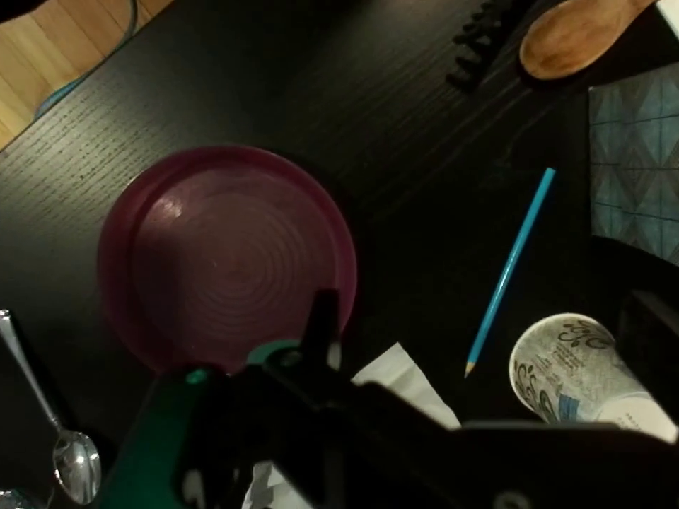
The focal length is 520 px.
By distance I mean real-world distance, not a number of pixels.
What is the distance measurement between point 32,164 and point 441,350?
336 millimetres

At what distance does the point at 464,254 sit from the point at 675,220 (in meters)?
0.15

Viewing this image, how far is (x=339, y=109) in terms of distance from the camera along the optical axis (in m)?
0.38

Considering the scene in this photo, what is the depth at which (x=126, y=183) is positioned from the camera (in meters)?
0.40

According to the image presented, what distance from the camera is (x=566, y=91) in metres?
0.37

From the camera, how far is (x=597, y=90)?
1.154ft

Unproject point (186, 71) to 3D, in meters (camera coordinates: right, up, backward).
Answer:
(-0.109, 0.131, -0.381)

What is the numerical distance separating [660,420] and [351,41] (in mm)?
317

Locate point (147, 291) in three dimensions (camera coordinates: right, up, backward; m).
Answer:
(-0.146, -0.028, -0.409)

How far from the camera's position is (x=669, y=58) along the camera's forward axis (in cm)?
36.0

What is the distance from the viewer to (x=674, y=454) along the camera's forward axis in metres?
0.07

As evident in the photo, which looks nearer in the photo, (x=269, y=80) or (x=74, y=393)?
(x=269, y=80)

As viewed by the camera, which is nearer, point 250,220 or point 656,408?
point 656,408

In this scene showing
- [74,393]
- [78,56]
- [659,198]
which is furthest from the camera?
[78,56]

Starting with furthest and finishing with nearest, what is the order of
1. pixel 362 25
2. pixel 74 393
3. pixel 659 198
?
pixel 74 393 → pixel 362 25 → pixel 659 198

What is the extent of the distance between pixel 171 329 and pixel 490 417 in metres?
0.26

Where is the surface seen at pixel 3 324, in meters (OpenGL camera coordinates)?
(-0.255, -0.053, -0.417)

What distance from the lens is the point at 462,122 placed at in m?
0.38

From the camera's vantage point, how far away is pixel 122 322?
400 mm

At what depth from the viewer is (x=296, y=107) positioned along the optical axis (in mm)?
381

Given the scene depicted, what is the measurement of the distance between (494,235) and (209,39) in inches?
9.88

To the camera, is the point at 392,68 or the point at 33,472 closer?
the point at 392,68
